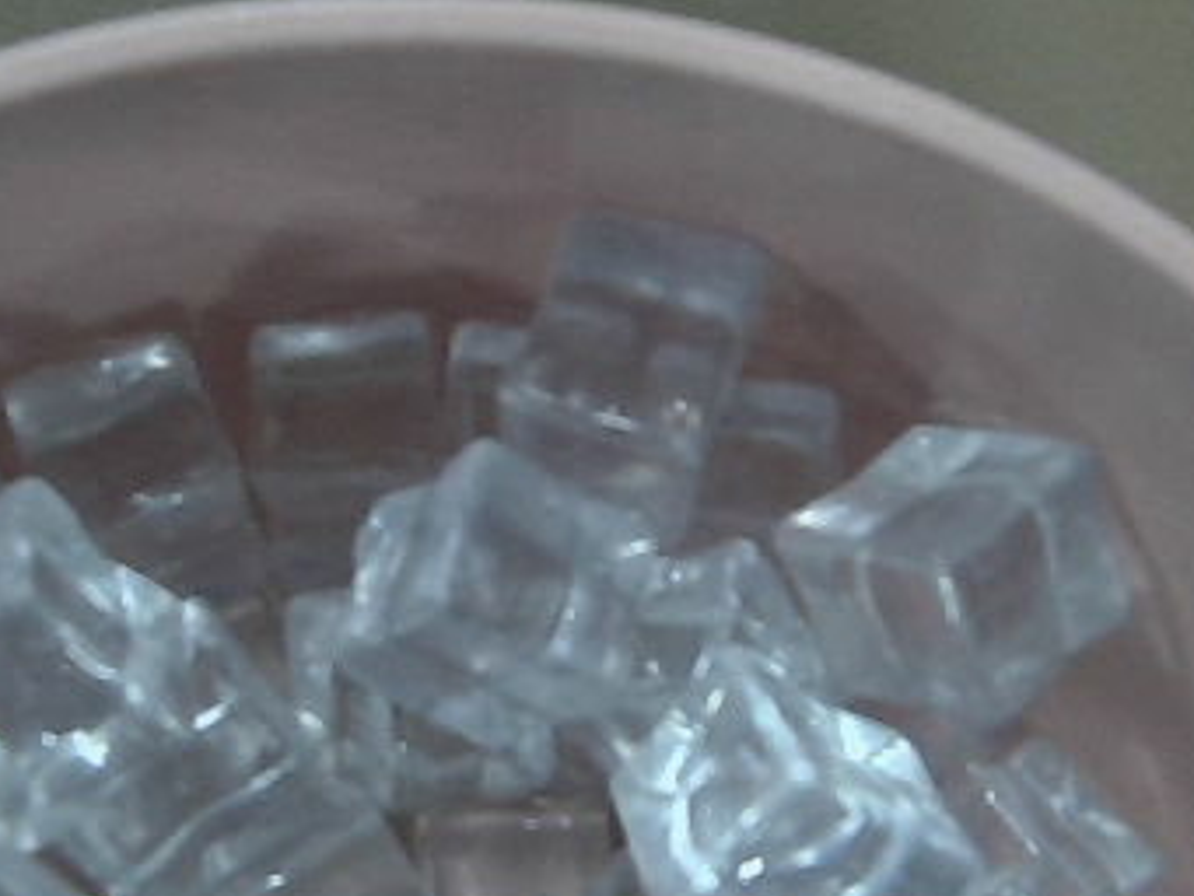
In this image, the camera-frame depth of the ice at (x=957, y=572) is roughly 0.157 m.
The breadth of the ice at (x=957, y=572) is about 0.031 m.
